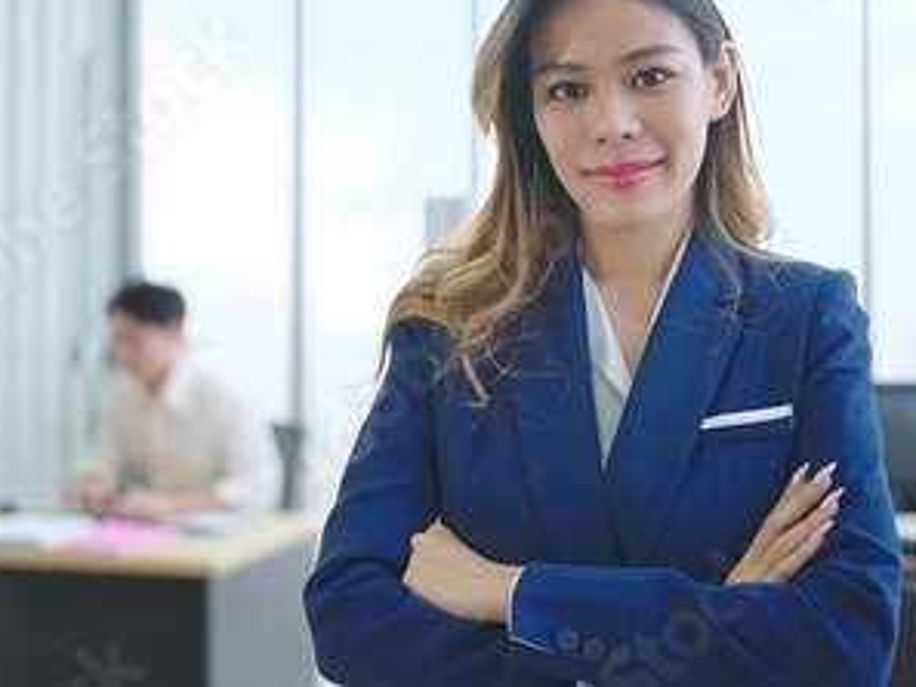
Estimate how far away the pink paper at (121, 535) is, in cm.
389.8
